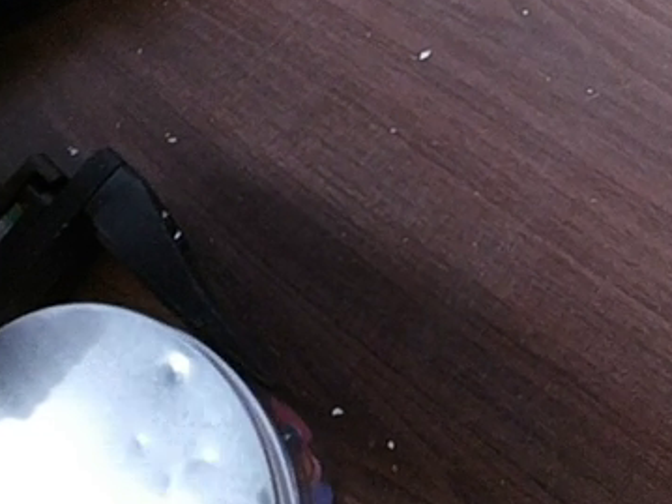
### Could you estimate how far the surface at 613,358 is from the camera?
Roughly 21.1 cm from the viewpoint.

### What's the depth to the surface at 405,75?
Depth: 26.0 cm.

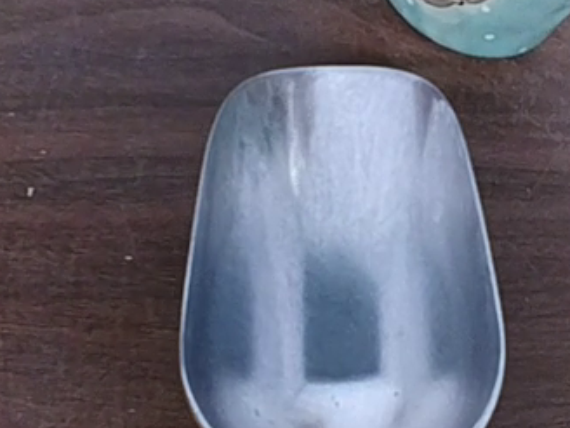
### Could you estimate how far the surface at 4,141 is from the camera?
Roughly 17.3 cm from the viewpoint.

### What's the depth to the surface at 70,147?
Depth: 17.4 cm.

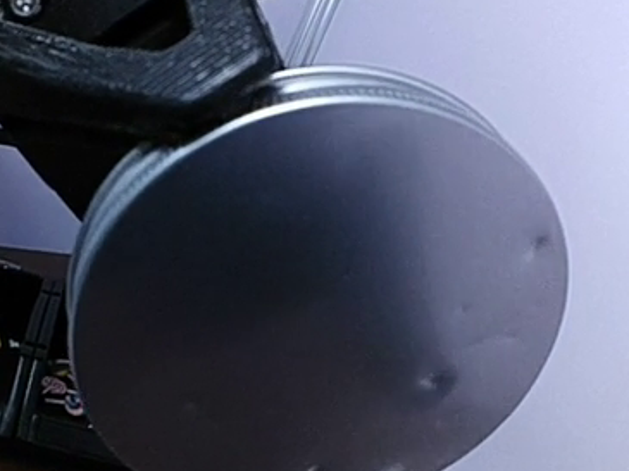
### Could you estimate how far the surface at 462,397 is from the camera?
Roughly 9.7 cm from the viewpoint.

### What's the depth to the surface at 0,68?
Depth: 8.9 cm.

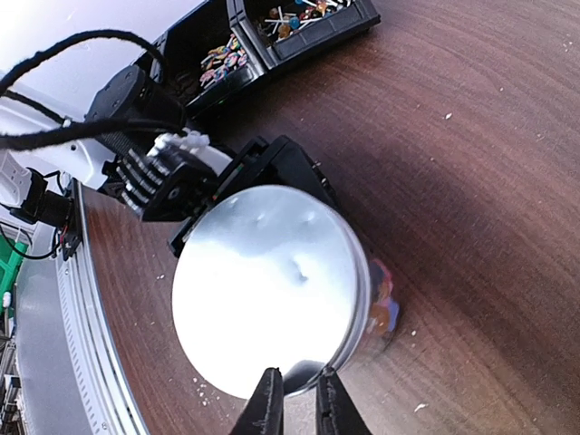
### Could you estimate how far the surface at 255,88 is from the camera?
Roughly 30.7 cm from the viewpoint.

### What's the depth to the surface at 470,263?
Depth: 17.0 cm.

